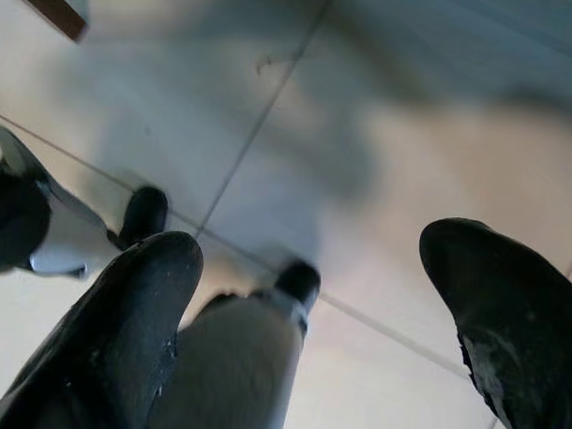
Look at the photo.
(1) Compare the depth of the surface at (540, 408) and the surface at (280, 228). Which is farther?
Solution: Probably the surface at (280, 228).
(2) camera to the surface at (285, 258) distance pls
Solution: The depth is 608 millimeters.
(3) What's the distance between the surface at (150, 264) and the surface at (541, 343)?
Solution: It comes to 72 millimeters.
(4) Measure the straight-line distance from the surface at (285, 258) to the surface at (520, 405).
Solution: Best guess: 545 millimeters.
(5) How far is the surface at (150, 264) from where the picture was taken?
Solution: Its depth is about 78 millimeters.
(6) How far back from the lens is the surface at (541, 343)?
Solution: 62 millimeters from the camera.
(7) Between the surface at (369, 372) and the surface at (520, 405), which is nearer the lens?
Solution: The surface at (520, 405) sits closer.
